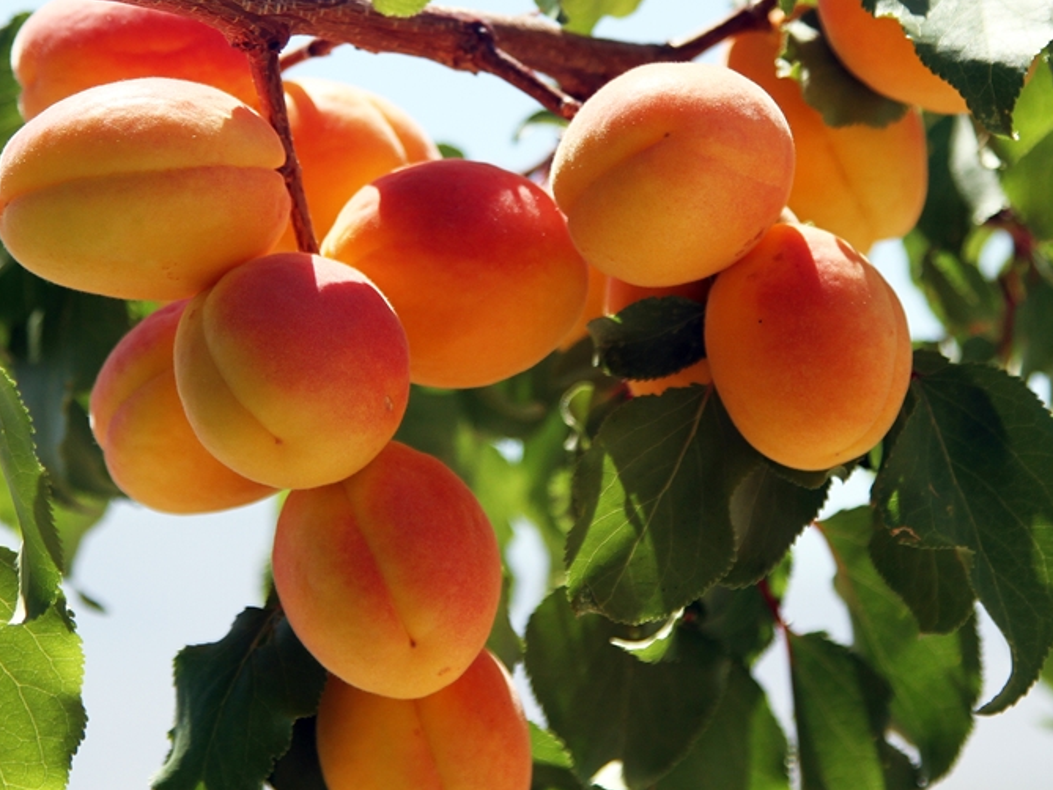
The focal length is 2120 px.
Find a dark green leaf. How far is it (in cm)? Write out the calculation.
Pixel: (992, 499)
Opposite edges: (935, 353), (1038, 677)
Apparent size = √((1038 − 935)² + (677 − 353)²) = 340 px
Physical size ≈ 6.7 cm
Depth = focal length × physical size ÷ apparent size = 2120 × 6.7 ÷ 340 = 41.8 cm
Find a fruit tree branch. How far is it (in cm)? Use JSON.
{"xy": [284, 2], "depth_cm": 41.1}
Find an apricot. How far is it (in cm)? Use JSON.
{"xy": [140, 189], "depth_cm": 37.3}
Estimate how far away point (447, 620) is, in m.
0.384
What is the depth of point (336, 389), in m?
0.369
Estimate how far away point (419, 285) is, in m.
0.400
